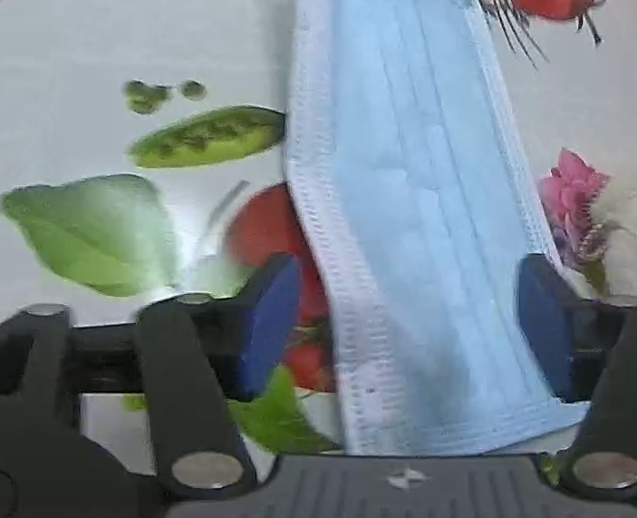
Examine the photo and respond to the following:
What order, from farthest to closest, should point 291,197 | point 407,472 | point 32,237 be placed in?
point 291,197, point 32,237, point 407,472

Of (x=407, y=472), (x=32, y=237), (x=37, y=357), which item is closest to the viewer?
(x=407, y=472)

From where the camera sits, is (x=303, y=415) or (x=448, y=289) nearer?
(x=303, y=415)

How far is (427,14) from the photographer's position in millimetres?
263

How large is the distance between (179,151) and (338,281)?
0.211ft

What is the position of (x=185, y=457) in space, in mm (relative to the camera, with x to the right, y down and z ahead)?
(-14, 21, 69)

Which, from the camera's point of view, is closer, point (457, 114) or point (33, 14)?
point (33, 14)

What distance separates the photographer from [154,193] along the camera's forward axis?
0.204 metres

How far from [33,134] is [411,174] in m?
0.129

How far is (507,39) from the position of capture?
274 millimetres

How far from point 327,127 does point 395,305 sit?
6.6cm

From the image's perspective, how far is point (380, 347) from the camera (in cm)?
20.4

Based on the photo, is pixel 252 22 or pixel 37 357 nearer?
pixel 37 357

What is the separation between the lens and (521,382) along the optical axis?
22.2 centimetres

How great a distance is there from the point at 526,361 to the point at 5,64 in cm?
19.9

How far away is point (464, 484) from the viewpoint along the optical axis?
0.202 ft

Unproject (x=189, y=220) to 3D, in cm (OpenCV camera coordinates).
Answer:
(-3.9, -1.1, 20.6)

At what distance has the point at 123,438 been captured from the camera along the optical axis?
180 millimetres

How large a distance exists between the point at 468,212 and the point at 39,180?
0.480 feet

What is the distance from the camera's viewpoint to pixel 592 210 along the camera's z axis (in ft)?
0.818

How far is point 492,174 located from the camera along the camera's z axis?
0.249 metres

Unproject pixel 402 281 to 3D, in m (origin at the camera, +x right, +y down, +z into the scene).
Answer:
(0.027, 0.008, 0.220)

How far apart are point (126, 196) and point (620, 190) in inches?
7.13
